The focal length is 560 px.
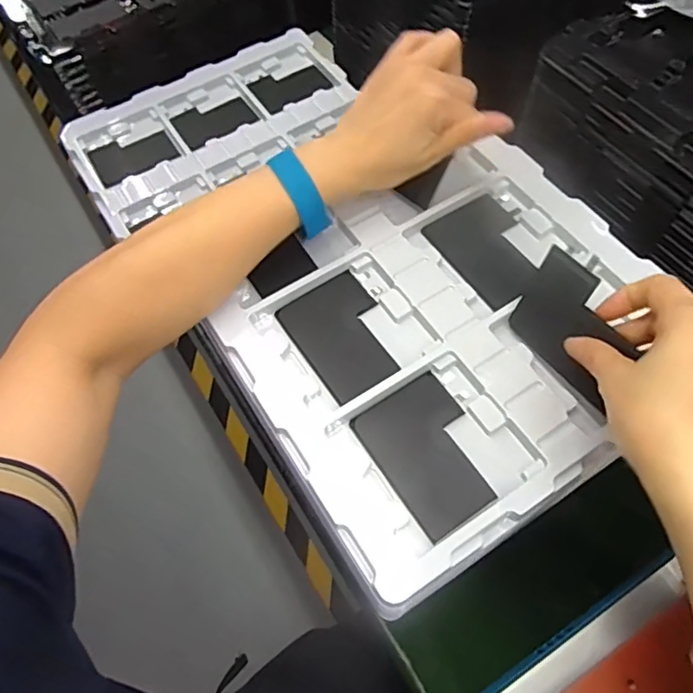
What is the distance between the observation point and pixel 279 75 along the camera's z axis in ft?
2.230

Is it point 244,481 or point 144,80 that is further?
point 244,481

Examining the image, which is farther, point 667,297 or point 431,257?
point 431,257

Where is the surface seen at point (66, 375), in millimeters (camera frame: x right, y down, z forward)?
(-160, 17, 319)

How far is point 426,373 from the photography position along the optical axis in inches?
14.38

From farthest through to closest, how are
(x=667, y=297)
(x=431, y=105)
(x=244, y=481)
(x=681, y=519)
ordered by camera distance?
(x=244, y=481) → (x=431, y=105) → (x=667, y=297) → (x=681, y=519)

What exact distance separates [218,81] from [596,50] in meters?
0.432

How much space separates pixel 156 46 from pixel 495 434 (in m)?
0.601

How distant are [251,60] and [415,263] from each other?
434 millimetres

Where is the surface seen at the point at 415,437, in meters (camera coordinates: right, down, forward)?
(0.043, 0.057, 0.346)

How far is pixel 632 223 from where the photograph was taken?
0.419 metres

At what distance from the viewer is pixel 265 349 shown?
0.376 metres

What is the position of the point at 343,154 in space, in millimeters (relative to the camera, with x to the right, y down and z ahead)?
(-2, -127, 372)

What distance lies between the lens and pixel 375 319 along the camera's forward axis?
0.388m

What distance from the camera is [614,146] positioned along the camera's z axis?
0.406 meters

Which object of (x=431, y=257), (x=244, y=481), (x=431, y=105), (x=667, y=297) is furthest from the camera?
(x=244, y=481)

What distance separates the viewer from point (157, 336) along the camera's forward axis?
0.359 m

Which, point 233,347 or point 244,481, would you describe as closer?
point 233,347

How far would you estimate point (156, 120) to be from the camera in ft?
2.126

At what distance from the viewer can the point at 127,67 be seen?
655 mm

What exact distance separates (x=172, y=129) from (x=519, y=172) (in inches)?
16.17

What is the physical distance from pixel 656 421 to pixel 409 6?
1.455 feet

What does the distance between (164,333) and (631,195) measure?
0.348 meters
